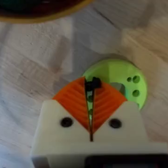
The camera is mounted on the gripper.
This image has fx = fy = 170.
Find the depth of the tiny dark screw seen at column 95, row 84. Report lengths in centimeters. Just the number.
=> 18.6
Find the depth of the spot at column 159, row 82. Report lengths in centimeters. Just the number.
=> 23.2
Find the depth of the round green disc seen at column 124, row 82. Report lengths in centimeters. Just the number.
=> 21.5
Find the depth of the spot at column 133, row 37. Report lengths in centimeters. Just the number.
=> 21.1
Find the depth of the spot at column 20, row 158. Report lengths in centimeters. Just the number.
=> 25.6
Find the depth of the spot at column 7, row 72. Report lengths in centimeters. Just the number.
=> 21.4
